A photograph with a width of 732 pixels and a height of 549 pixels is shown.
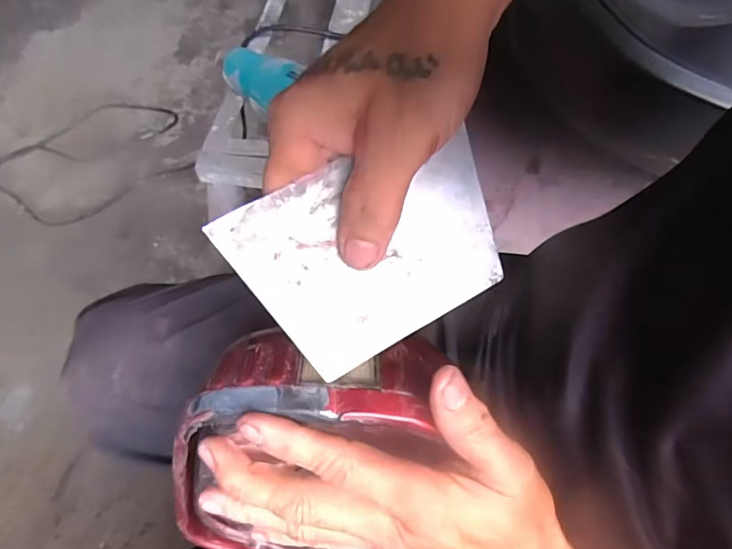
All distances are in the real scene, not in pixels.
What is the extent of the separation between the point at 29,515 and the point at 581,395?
0.789 meters

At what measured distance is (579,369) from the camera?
0.287 meters

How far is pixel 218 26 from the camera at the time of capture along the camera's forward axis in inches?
52.49

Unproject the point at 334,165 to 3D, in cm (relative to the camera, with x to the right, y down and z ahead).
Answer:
(-1.4, -4.7, 20.5)

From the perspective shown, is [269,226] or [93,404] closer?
[269,226]

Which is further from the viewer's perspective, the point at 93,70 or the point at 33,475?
the point at 93,70

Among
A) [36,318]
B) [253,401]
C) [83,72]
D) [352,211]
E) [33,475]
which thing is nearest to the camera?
[352,211]

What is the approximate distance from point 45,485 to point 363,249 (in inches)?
30.38

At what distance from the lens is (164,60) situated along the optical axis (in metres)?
1.248

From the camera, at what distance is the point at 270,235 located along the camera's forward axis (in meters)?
0.204

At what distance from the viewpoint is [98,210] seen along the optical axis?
100.9 centimetres

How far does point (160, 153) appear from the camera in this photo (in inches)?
42.22

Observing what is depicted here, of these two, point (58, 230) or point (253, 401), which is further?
point (58, 230)

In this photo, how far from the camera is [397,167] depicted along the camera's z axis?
0.188 meters

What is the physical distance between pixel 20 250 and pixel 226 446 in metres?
0.942

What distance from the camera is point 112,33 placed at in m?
1.264

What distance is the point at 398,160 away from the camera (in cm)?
18.7

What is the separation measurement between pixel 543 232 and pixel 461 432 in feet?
2.775

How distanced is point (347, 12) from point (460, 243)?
0.644 metres

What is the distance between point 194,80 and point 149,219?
427 millimetres

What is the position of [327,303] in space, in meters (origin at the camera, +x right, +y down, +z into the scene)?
(-0.018, 0.013, 0.219)

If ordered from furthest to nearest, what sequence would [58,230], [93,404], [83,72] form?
[83,72]
[58,230]
[93,404]

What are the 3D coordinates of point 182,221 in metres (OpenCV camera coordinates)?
(-0.367, -0.105, 0.969)
